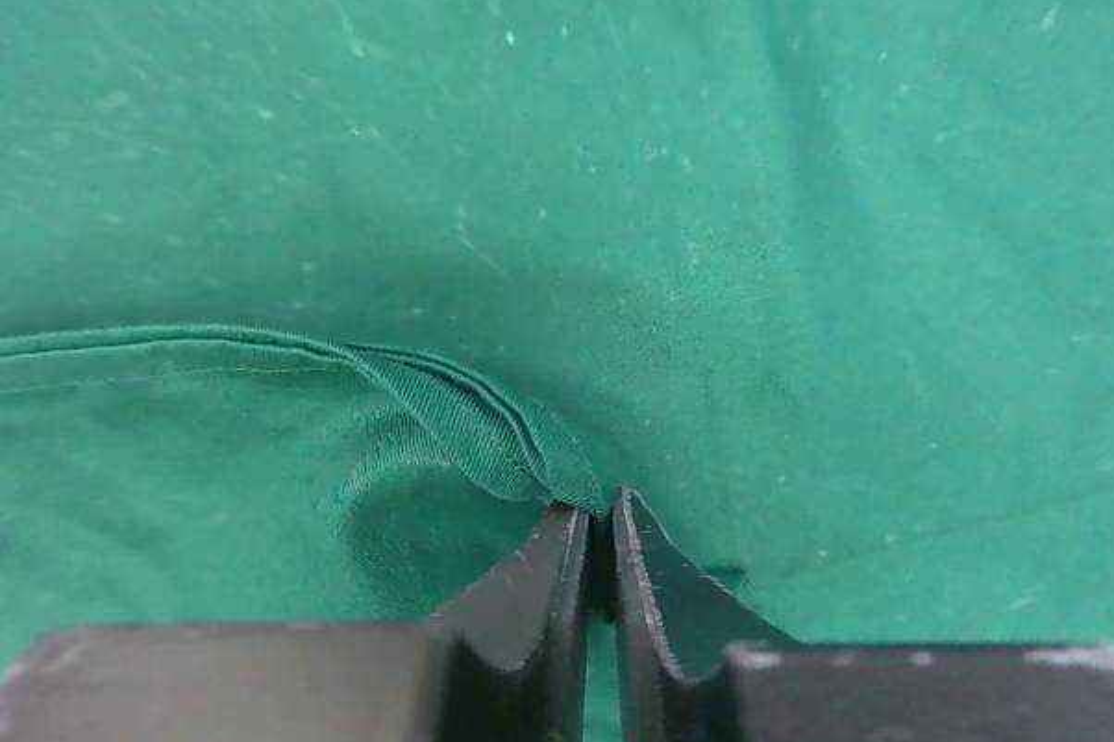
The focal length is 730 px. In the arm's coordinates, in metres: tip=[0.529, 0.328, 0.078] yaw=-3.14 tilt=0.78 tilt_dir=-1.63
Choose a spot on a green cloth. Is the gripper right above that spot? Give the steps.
Green cloth: at (393, 256)
Going straight down, the gripper lands at: (592, 475)
Gap right in the image ~ -0.050 m
Gap up in the image ~ 0.055 m
Image right, in the arm's axes = (cos(yaw), sin(yaw)) = (cos(-3.14), sin(-3.14)) = (-1.000, -0.002)
Image up, in the arm's axes = (-sin(yaw), cos(yaw)) = (0.002, -1.000)
Move = gap right * image right + gap up * image up = -0.050 * (-1.000, -0.002) + 0.055 * (0.002, -1.000) = (0.050, -0.055) m
Target = tip + move = (0.529, 0.328) + (0.050, -0.055) = (0.579, 0.273) m
Length of the move = sqrt(0.050**2 + (-0.055)**2) = 0.074 m
Lined up (within 0.02 m)? 0.074 >= 0.02, so no
